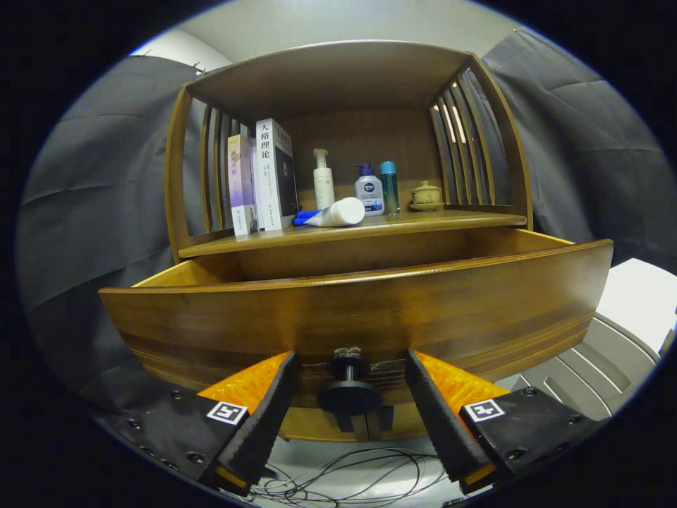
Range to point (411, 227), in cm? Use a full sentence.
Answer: The range from the camera to point (411, 227) is 26.9 centimeters.
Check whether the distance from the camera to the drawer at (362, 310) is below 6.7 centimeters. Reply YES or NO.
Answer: NO
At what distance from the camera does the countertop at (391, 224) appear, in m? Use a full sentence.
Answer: The countertop at (391, 224) sits 0.274 meters from the camera.
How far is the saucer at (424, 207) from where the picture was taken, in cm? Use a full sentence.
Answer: The saucer at (424, 207) appears at a camera distance of 49.7 centimeters.
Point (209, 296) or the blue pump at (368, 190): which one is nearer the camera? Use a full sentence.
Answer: Between point (209, 296) and the blue pump at (368, 190), the one more in the foreground is point (209, 296).
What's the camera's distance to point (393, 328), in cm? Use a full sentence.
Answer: The distance between the lens and point (393, 328) is 13.2 centimeters.
